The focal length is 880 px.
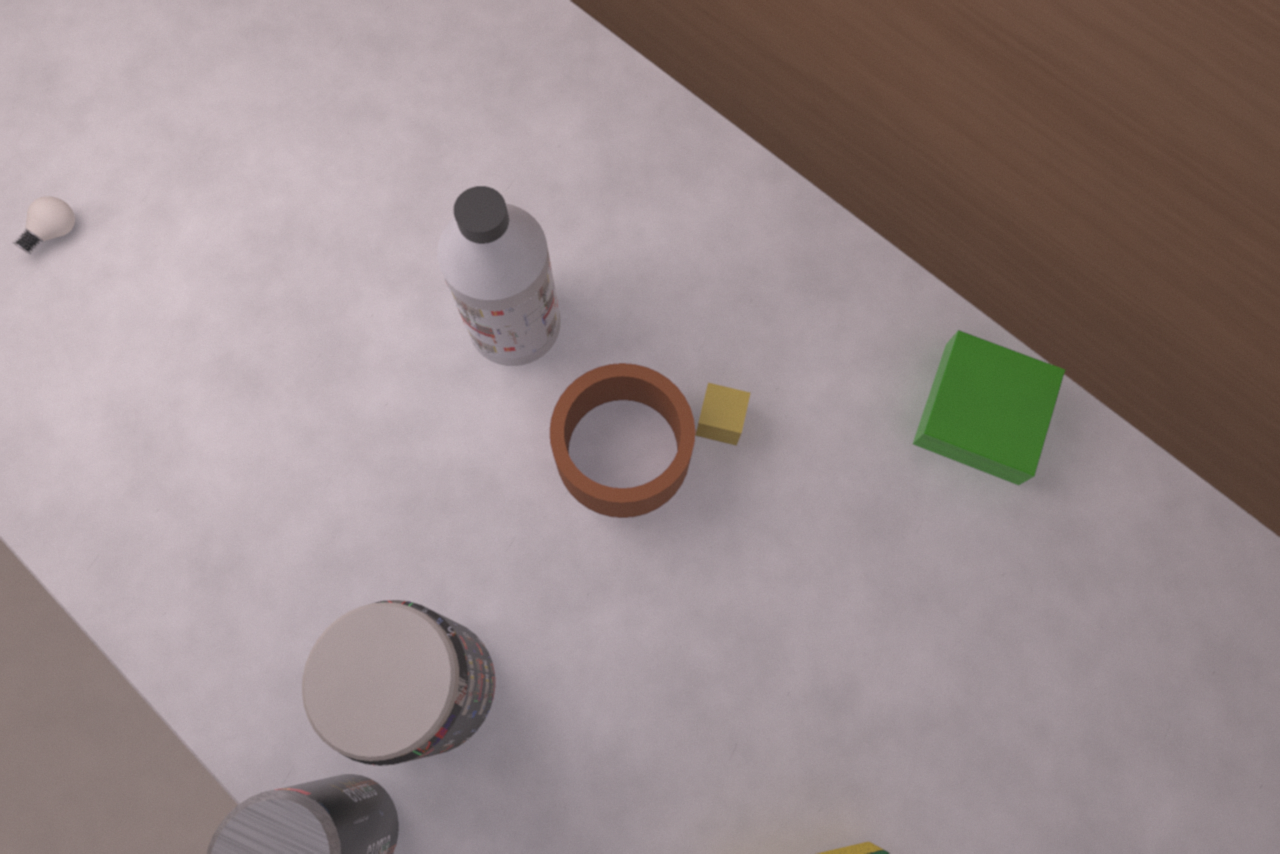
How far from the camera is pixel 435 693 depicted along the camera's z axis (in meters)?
0.448

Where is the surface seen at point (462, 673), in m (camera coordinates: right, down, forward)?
(-0.094, 0.130, 0.468)

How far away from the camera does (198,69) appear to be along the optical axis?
0.713 meters

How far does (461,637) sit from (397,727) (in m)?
0.061

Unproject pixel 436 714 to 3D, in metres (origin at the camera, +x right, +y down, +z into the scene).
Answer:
(-0.102, 0.145, 0.445)

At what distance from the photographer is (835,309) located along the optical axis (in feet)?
2.145

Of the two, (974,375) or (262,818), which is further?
(974,375)

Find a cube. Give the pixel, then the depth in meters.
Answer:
(723,414), 0.596 meters

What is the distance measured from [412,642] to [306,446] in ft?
0.728

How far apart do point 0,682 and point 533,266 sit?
54.95 inches

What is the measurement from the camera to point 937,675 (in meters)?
0.575

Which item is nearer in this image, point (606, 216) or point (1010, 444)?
point (1010, 444)

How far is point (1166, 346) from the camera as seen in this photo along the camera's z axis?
2.587ft

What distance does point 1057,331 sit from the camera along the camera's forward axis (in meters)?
0.878

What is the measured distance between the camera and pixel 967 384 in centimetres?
60.7

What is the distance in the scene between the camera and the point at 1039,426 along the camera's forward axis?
0.599 m

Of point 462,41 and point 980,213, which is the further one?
point 980,213

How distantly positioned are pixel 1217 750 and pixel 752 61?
0.718 metres
